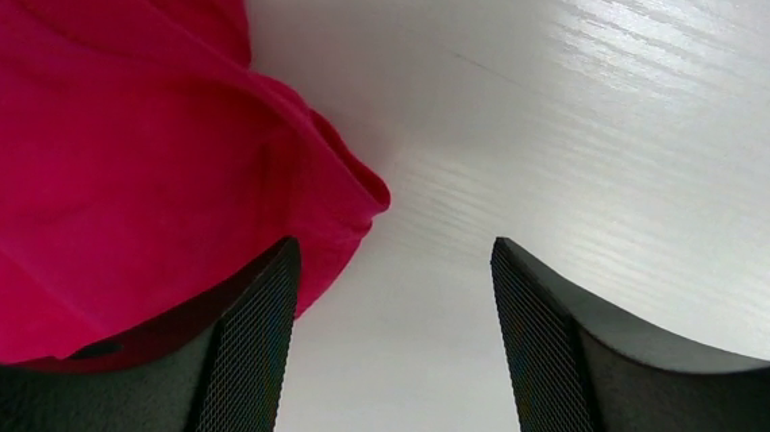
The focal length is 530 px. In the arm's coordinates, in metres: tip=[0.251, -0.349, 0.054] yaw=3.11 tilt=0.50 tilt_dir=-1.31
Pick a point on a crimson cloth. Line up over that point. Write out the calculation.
Crimson cloth: at (142, 164)
Where the gripper would land: (413, 195)
Offset right in the image ~ -0.078 m
Offset up in the image ~ 0.020 m
Image right, in the arm's axes = (cos(yaw), sin(yaw)) = (cos(3.11), sin(3.11)) = (-1.000, 0.032)
Image up, in the arm's axes = (-sin(yaw), cos(yaw)) = (-0.032, -1.000)
Move = offset right * image right + offset up * image up = -0.078 * (-1.000, 0.032) + 0.020 * (-0.032, -1.000) = (0.077, -0.022) m
Target = tip + move = (0.251, -0.349) + (0.077, -0.022) = (0.328, -0.371) m
Length of the move = sqrt(0.077**2 + (-0.022)**2) = 0.080 m
Already lined up (within 0.02 m)? 0.080 >= 0.02, so no
